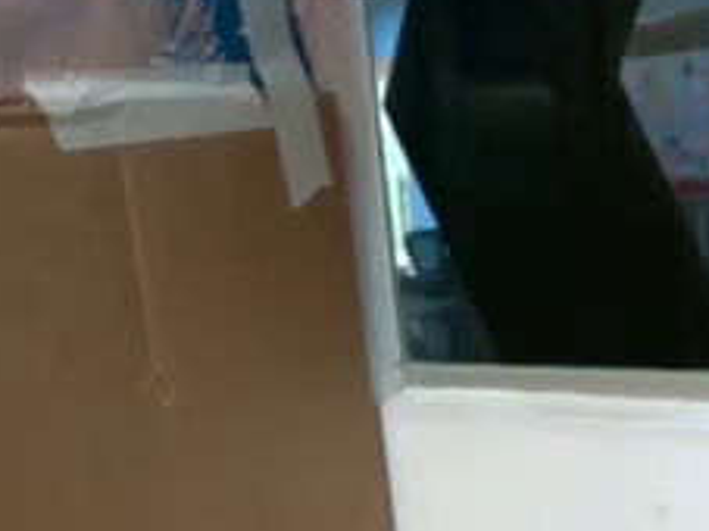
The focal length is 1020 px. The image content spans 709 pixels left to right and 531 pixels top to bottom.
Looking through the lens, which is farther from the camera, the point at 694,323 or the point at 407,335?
the point at 407,335

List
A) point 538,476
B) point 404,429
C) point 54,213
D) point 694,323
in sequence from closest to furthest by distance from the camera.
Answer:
point 54,213
point 694,323
point 538,476
point 404,429

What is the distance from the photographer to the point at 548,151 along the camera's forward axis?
31.04 inches

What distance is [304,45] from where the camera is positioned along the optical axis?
31.50 inches

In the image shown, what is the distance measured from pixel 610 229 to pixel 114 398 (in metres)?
0.381

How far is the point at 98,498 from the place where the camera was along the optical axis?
24.59 inches

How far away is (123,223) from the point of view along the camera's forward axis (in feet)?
2.141

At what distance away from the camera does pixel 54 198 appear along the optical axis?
61.5 cm

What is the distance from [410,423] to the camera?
2.791 ft

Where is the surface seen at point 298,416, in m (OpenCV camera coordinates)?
(-0.042, 0.117, 0.775)

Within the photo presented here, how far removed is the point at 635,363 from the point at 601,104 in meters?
0.197

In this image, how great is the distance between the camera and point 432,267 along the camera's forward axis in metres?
0.867

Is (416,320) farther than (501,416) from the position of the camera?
Yes

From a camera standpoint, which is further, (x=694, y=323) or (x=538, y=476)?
(x=538, y=476)

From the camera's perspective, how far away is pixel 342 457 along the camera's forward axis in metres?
0.816

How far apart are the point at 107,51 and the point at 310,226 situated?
20.8 cm

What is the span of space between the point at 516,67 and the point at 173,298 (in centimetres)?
32.1

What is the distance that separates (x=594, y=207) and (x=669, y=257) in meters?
0.070

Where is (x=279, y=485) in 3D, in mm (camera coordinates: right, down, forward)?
(-55, 165, 752)

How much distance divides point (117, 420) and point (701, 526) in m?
0.410

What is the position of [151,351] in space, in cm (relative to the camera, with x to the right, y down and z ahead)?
(-12.9, 5.7, 66.5)

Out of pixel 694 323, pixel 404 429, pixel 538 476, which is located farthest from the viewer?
pixel 404 429

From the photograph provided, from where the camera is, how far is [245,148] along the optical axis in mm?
743
